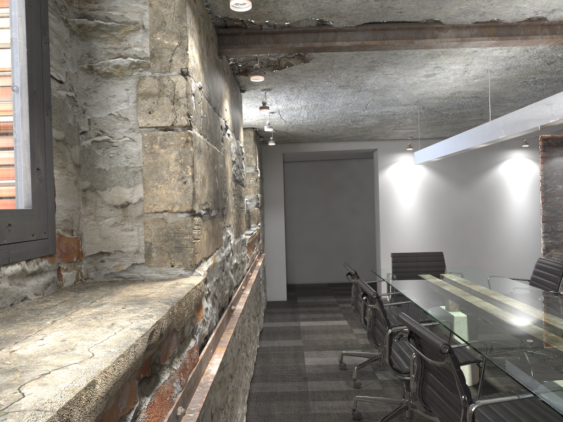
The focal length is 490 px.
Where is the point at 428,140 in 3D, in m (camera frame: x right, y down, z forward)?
(1.98, -0.95, 6.60)

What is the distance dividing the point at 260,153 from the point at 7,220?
5272 mm

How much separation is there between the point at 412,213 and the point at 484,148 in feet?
4.29

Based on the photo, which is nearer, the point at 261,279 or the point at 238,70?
the point at 238,70

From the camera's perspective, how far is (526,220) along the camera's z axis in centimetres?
660

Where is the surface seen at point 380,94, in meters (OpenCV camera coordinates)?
(0.78, -0.91, 3.82)

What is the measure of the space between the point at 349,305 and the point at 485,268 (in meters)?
1.98

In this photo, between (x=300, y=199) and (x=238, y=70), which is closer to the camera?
(x=238, y=70)

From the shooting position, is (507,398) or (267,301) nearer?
(507,398)

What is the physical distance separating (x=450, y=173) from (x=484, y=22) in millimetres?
4473

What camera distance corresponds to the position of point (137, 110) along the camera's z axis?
1572 millimetres

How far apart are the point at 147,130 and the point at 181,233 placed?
1.16 feet

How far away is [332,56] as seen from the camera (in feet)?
9.23

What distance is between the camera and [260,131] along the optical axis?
552cm

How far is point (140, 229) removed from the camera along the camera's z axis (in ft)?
5.26

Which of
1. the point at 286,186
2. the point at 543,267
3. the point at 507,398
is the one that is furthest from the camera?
the point at 286,186

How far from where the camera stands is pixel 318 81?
11.0 feet

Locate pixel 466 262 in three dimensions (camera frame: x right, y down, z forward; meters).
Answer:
(2.51, 0.70, 6.61)

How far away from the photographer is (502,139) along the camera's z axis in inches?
104

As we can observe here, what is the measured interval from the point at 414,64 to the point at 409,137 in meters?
3.47

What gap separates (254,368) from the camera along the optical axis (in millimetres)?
3897

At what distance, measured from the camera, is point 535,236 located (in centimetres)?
660

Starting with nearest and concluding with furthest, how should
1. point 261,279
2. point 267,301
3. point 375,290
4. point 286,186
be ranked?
1. point 261,279
2. point 267,301
3. point 375,290
4. point 286,186
